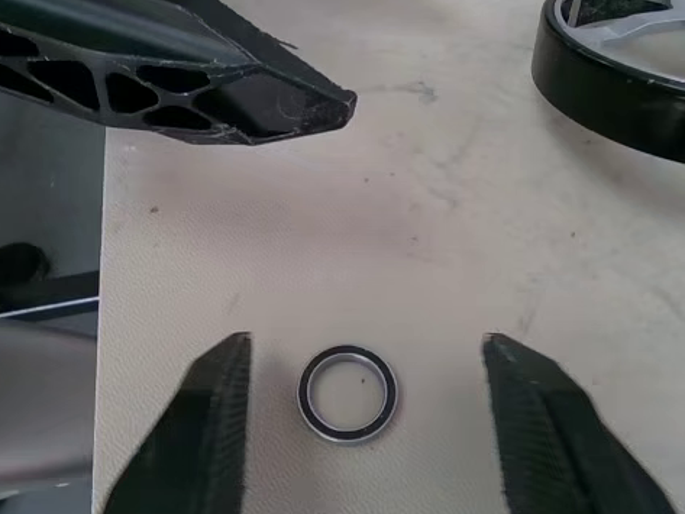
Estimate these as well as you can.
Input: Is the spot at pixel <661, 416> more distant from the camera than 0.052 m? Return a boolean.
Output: True
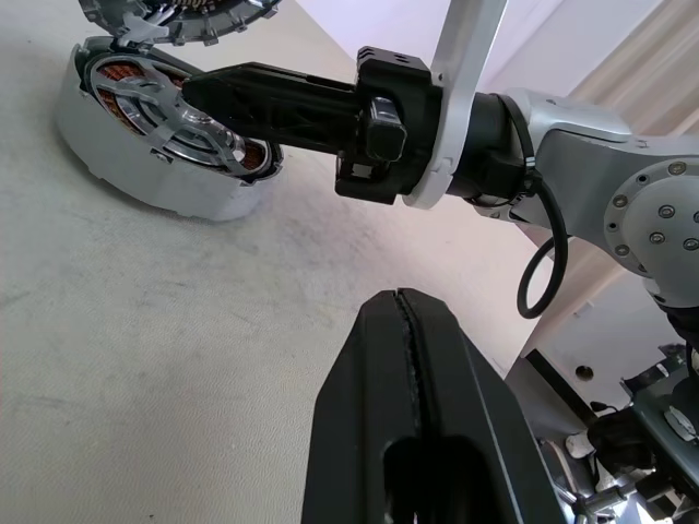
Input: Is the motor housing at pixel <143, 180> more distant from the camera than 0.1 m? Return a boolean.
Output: True
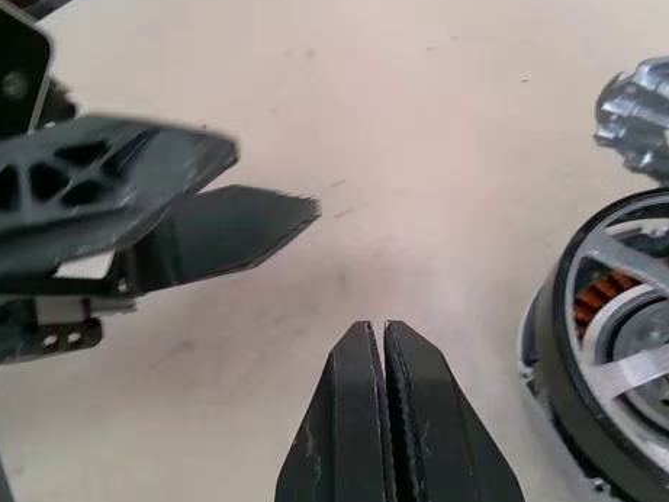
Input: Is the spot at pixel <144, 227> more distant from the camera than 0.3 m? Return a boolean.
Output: False
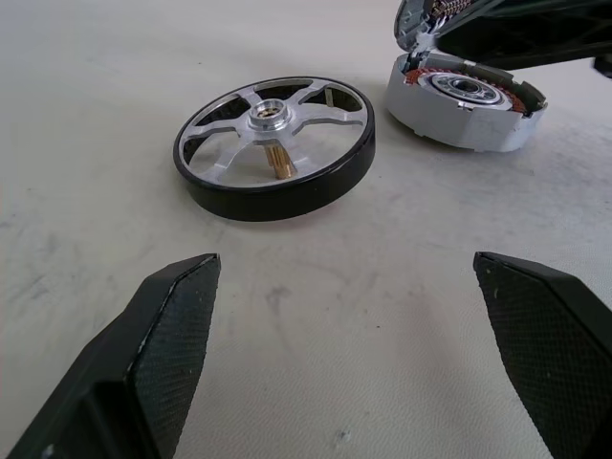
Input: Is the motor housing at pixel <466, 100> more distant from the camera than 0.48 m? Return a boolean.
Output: False
